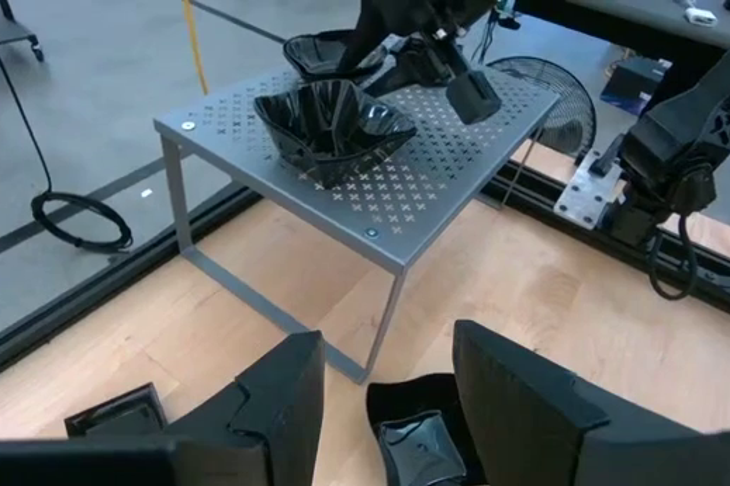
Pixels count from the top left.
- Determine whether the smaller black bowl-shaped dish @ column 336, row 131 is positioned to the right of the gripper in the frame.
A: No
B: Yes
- A
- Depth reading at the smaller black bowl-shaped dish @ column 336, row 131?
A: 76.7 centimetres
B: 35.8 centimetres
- B
